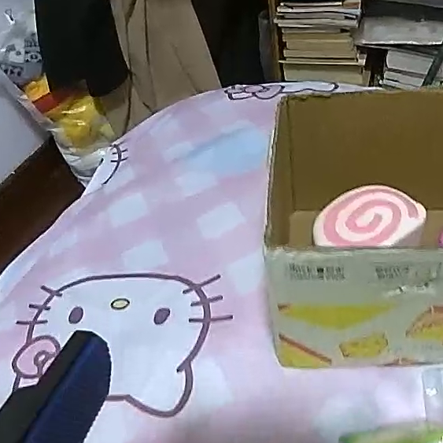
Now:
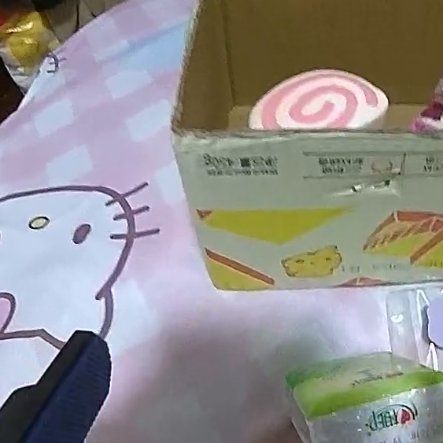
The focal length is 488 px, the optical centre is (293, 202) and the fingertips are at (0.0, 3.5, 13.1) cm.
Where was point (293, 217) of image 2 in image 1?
[352, 311]
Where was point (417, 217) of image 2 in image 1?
out of view
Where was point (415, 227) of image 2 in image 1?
out of view
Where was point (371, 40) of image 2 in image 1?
[412, 157]
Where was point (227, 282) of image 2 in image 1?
[291, 360]
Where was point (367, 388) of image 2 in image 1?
[408, 439]
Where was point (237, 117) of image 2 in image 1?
[299, 222]
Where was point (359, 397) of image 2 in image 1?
out of view
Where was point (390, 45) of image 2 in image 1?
[428, 161]
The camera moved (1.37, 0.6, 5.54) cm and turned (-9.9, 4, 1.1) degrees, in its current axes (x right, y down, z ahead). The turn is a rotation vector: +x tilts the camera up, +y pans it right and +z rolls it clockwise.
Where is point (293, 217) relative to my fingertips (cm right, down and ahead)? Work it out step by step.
Match in image 1: (352, 311)
Lens distortion: too large to triangulate
Depth by eye ≈ 19.4 cm
Right of the camera = (x - centre x) · depth / focal length = (293 - 293) · 19.4 / 488 = 0.0 cm
Down from the camera = (y - centre y) · depth / focal length = (217 - 202) · 19.4 / 488 = 0.6 cm
From the fingertips = (right, down, depth) - fingertips = (0.0, 0.6, 19.4) - (0.0, 3.5, 13.1) = (0.0, -2.9, 6.3) cm
Would the fingertips close on that exact spot? no
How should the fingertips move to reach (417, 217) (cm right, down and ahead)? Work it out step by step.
Match in image 1: out of view, so can't triangulate
Depth by eye ≈ 19.8 cm
Right of the camera ≈ 5.2 cm
Down from the camera ≈ 0.6 cm
From the fingertips = (right, down, depth) - fingertips = (5.2, 0.6, 19.8) - (0.0, 3.5, 13.1) = (5.2, -2.9, 6.7) cm
Would the fingertips close on that exact spot? no
